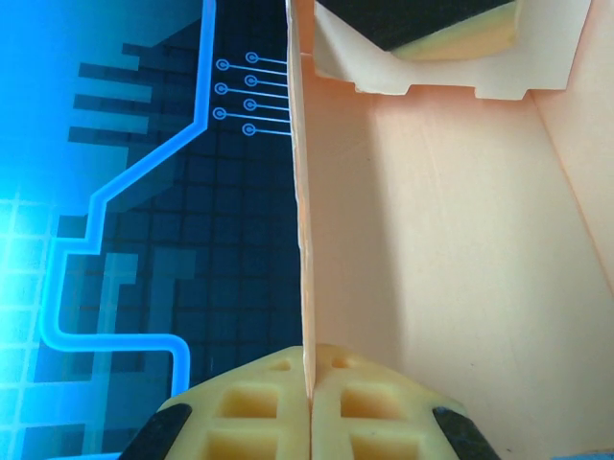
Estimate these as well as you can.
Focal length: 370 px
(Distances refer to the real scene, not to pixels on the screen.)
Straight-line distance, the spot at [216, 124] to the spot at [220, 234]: 14.6 centimeters.
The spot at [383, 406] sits 7.1 centimeters from the camera.
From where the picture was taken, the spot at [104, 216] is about 42.4 centimeters away.
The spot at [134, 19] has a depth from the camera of 48.6 centimeters.
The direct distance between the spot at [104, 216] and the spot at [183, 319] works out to 15.0 centimeters.
